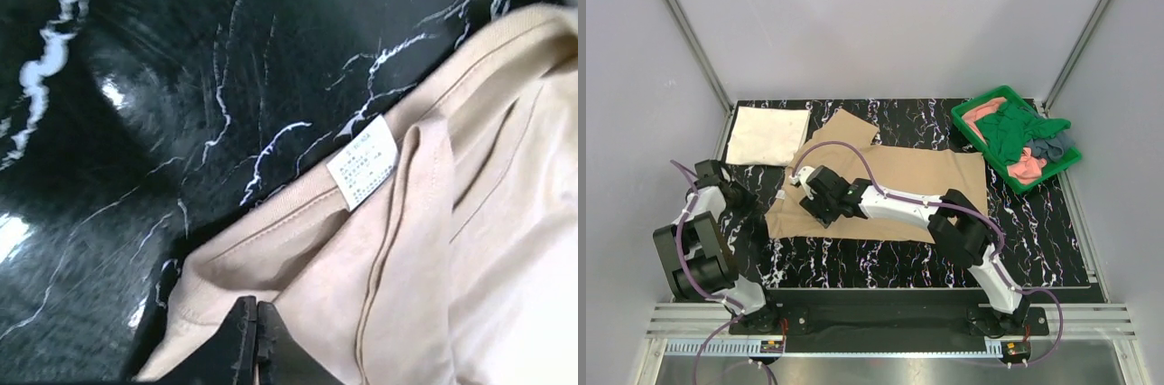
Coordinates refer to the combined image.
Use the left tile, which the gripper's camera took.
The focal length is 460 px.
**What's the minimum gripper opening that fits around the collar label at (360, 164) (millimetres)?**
29 mm

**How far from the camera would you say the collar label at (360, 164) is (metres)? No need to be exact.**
0.18 m

